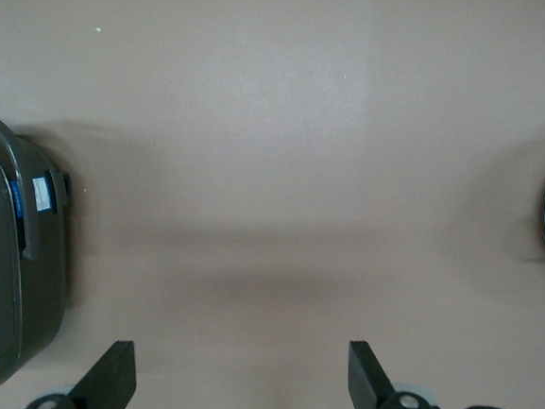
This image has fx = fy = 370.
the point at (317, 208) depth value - 22.7 in.
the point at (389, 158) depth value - 22.2 in.
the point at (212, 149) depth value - 22.3 in.
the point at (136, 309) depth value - 23.9 in.
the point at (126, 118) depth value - 22.2 in.
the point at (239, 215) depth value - 22.9 in.
